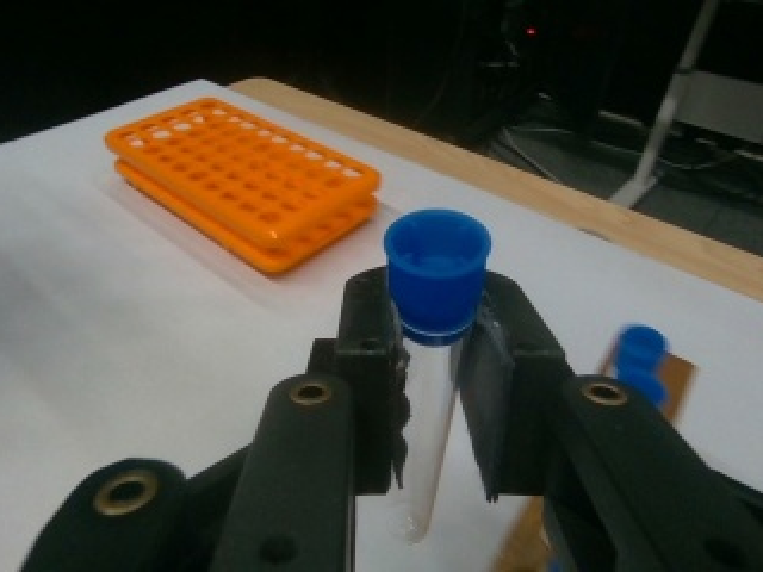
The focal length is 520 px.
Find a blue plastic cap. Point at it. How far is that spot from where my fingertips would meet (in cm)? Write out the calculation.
Where the fingertips would meet: pixel (416, 315), depth: about 11.2 cm
Blue plastic cap: pixel (437, 244), depth: about 8.0 cm
Forward = object depth - fingertip depth = 8.0 - 11.2 = -3.2 cm
Right of the fingertips: about 0.1 cm
Down from the fingertips: about -1.3 cm
Distance = sqrt(forward^2 + right^2 + down^2) = sqrt((-3.2)^2 + 0.1^2 + (-1.3)^2) = 3.5 cm
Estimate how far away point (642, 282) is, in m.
0.401
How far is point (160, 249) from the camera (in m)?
0.423
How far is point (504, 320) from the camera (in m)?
0.081
